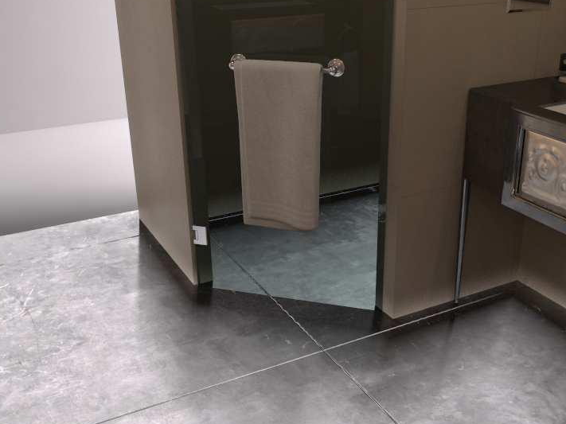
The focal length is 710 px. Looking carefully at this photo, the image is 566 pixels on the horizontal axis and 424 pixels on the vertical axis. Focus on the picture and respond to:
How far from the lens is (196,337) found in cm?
258

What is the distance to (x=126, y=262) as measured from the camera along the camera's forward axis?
3.15m

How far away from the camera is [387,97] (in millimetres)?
4738

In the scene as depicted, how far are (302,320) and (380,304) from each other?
2.35 meters

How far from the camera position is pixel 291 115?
2.41 metres

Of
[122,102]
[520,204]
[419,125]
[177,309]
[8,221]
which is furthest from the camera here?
[122,102]

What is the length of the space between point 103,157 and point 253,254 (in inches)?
60.0

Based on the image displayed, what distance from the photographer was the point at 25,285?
2987mm

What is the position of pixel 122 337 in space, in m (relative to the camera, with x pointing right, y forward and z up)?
(-0.58, 2.59, -0.46)

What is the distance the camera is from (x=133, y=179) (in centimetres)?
416

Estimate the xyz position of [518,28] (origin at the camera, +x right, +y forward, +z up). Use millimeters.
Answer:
(829, 2445, 647)

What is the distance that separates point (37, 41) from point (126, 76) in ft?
6.60

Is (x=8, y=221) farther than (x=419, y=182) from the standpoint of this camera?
Yes

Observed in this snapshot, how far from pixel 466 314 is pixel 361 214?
9.01ft

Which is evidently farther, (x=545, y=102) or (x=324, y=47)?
(x=324, y=47)

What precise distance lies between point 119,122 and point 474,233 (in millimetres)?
3330

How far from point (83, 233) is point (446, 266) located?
177 centimetres

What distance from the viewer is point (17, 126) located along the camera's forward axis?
510 cm

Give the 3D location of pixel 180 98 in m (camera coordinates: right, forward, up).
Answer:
(-0.38, 2.65, 0.42)

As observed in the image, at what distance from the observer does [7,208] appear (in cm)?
379

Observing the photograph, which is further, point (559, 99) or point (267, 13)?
point (267, 13)

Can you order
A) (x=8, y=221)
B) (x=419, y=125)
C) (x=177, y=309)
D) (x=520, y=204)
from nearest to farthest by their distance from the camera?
(x=520, y=204) < (x=419, y=125) < (x=177, y=309) < (x=8, y=221)

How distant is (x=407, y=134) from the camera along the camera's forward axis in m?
2.39
